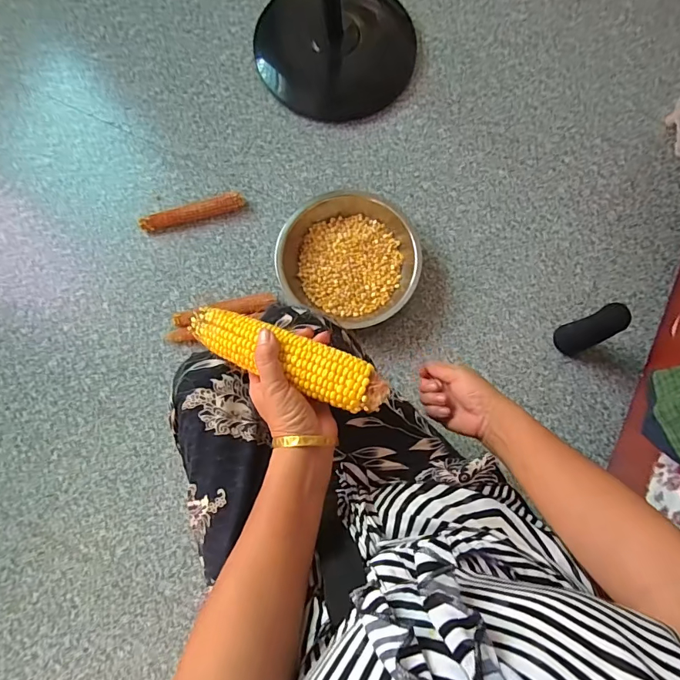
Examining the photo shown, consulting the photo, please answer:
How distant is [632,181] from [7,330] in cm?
139.5

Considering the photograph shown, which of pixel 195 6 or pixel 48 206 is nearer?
pixel 48 206

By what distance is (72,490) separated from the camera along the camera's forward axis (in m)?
0.851

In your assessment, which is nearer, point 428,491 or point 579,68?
point 428,491

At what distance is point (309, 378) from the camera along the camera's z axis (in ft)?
1.234

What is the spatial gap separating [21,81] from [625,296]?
1.458 meters

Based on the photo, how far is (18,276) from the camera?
949 millimetres

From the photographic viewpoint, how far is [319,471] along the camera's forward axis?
0.365m

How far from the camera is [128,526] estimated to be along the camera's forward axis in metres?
0.831

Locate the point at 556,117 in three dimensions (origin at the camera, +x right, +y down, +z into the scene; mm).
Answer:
(501, -510, 1003)

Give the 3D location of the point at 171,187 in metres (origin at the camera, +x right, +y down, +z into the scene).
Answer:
(-0.369, -0.333, 0.986)

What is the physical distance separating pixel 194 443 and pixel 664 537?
41.9 centimetres

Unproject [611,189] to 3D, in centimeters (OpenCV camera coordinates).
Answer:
(61.3, -33.7, 96.9)

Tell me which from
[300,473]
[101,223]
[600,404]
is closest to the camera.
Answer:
[300,473]

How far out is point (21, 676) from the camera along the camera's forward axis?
2.527 ft

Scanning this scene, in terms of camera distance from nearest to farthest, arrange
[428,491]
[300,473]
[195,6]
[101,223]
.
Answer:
[300,473] → [428,491] → [101,223] → [195,6]

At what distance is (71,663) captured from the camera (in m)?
0.775

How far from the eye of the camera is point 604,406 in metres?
0.863

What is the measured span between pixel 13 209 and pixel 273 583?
3.461 ft

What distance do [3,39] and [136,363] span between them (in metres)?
0.878

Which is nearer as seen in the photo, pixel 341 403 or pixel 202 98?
pixel 341 403

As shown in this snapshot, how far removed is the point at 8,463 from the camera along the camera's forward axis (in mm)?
862

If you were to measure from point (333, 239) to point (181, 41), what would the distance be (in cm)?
63.2
